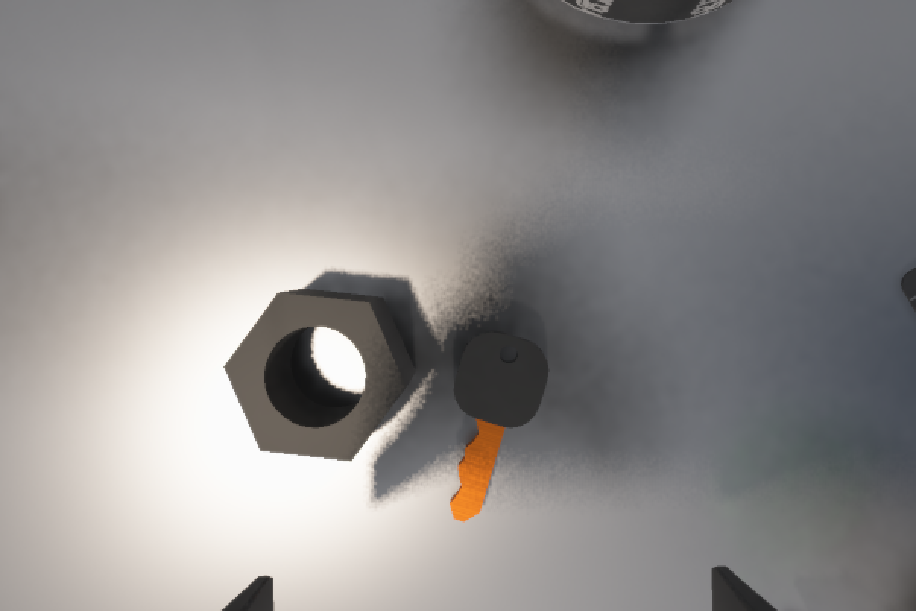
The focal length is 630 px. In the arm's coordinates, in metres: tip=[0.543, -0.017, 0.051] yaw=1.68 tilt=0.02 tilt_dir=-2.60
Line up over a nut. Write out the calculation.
Nut: at (283, 398)
Spot straight below the gripper: (492, 514)
Error right in the picture ≈ -0.043 m
Error up in the picture ≈ 0.029 m
Picture right, in the arm's axes = (cos(yaw), sin(yaw)) = (cos(1.68), sin(1.68)) = (-0.109, 0.994)
Picture up, in the arm's axes = (-sin(yaw), cos(yaw)) = (-0.994, -0.109)
Move = error right × picture right + error up × picture up = -0.043 × (-0.109, 0.994) + 0.029 × (-0.994, -0.109) = (-0.024, -0.046) m
New position = tip + move = (0.543, -0.017) + (-0.024, -0.046) = (0.519, -0.063) m
Length of the move = √((-0.024)² + (-0.046)²) = 0.052 m
Lined up already (within 0.02 m)? 0.052 ≥ 0.02, so no
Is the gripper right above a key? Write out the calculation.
Key: at (494, 406)
Spot straight below the gripper: (492, 514)
Error right in the picture ≈ 0.002 m
Error up in the picture ≈ 0.025 m
Picture right, in the arm's axes = (cos(yaw), sin(yaw)) = (cos(1.68), sin(1.68)) = (-0.109, 0.994)
Picture up, in the arm's axes = (-sin(yaw), cos(yaw)) = (-0.994, -0.109)
Move = error right × picture right + error up × picture up = 0.002 × (-0.109, 0.994) + 0.025 × (-0.994, -0.109) = (-0.025, -0.001) m
New position = tip + move = (0.543, -0.017) + (-0.025, -0.001) = (0.518, -0.018) m
Length of the move = √((-0.025)² + (-0.001)²) = 0.025 m
Lined up (within 0.02 m)? 0.025 ≥ 0.02, so no
